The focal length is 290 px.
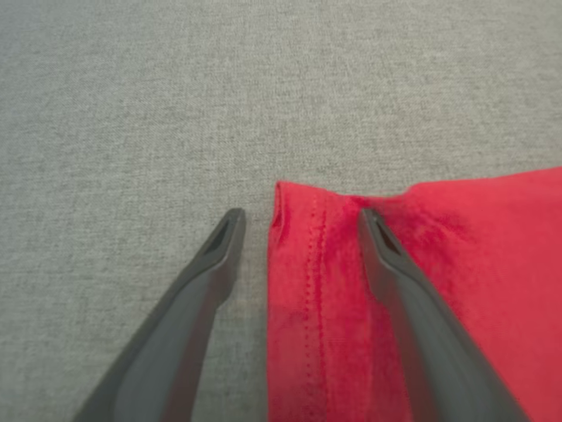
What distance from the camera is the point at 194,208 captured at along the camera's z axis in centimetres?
10.6

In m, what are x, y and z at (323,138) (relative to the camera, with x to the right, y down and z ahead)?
(0.018, -0.030, 0.114)

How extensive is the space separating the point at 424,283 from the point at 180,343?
0.06 metres

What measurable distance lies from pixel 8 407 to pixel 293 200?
0.374 feet

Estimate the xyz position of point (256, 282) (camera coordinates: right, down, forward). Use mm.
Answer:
(-8, 24, 97)

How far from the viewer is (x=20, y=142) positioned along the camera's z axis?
12.6 centimetres

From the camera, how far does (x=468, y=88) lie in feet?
0.39

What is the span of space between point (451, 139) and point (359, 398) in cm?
9.9

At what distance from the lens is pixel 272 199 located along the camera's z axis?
105 millimetres

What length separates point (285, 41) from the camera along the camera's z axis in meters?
0.14

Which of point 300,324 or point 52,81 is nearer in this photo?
point 300,324

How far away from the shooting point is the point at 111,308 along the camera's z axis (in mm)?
96

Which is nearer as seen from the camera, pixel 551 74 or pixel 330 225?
pixel 330 225

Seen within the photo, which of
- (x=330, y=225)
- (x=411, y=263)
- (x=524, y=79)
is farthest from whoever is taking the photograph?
(x=524, y=79)

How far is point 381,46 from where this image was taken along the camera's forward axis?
13.3cm

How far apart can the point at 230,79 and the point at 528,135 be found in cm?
12.9

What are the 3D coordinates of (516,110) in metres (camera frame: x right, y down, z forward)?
(0.100, -0.043, 0.114)

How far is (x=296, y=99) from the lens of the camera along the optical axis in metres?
0.12

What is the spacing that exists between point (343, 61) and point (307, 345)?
121 mm

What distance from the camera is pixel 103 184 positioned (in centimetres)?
11.3

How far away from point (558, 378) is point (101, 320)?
0.14 meters

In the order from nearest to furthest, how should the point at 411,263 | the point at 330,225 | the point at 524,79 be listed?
1. the point at 411,263
2. the point at 330,225
3. the point at 524,79

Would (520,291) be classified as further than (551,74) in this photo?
No
